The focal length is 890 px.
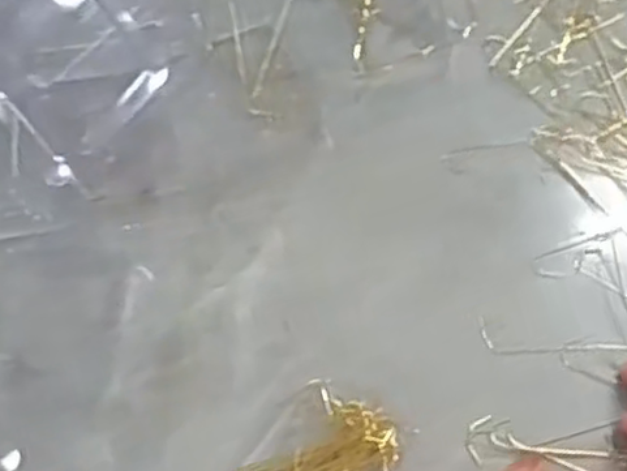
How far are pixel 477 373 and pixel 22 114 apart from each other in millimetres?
235

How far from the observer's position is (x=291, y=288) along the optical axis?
39.4 cm

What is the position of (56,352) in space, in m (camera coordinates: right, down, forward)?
(-0.108, 0.051, 0.392)

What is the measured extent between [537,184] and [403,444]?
13.5 cm

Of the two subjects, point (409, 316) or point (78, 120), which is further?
point (78, 120)

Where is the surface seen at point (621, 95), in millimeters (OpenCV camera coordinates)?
(148, -67, 422)

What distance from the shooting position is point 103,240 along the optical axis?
0.41 m

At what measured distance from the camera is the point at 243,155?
423 millimetres

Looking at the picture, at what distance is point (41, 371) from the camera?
0.39 metres

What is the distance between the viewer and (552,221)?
391mm

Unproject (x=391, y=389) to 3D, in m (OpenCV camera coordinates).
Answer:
(0.033, 0.064, 0.366)

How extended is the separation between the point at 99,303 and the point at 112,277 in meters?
0.01

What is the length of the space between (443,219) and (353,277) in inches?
1.91

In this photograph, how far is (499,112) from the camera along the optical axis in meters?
0.42

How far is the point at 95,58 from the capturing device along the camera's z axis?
44.1cm

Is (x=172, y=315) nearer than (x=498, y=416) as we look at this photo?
No

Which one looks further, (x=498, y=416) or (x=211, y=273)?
(x=211, y=273)

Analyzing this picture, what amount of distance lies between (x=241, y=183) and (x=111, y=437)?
12.7cm

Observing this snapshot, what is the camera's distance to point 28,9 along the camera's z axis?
0.45m

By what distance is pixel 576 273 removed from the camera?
37.8 centimetres

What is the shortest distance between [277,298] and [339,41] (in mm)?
137
